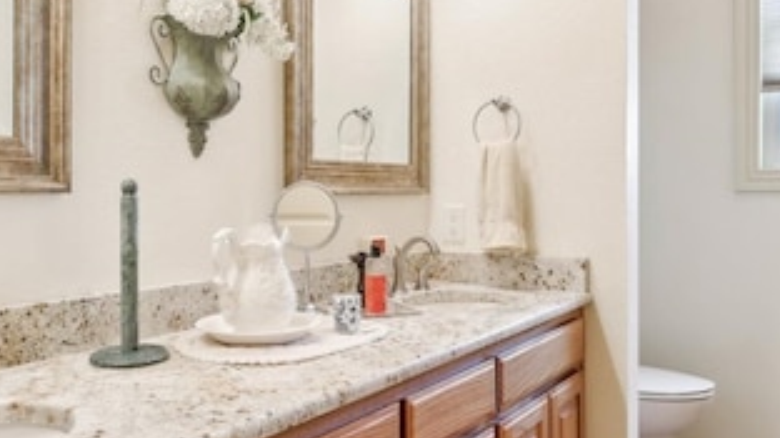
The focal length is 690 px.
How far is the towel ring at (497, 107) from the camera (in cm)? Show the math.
Edge pixels: (470, 123), (521, 122)
Actual size ≈ 16.6 cm
Size in the image = √((521 - 470)² + (123 - 122)²) = 51 px
Distance = focal length × actual size / size in the image = 690 × 16.6 / 51 = 224.6 cm
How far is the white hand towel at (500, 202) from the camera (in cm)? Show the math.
Edge pixels: (500, 139), (505, 254)
Actual size ≈ 35.4 cm
Size in the image = √((505 - 500)² + (254 - 139)²) = 115 px
Distance = focal length × actual size / size in the image = 690 × 35.4 / 115 = 212.4 cm
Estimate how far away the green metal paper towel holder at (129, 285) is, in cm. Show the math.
Edge pixels: (123, 180), (156, 365)
Actual size ≈ 34.3 cm
Size in the image = √((156 - 123)² + (365 - 180)²) = 188 px
Distance = focal length × actual size / size in the image = 690 × 34.3 / 188 = 125.9 cm
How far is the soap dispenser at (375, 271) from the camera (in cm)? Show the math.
Edge pixels: (375, 236), (378, 316)
Actual size ≈ 20.3 cm
Size in the image = √((378 - 375)² + (316 - 236)²) = 80 px
Distance = focal length × actual size / size in the image = 690 × 20.3 / 80 = 175.1 cm
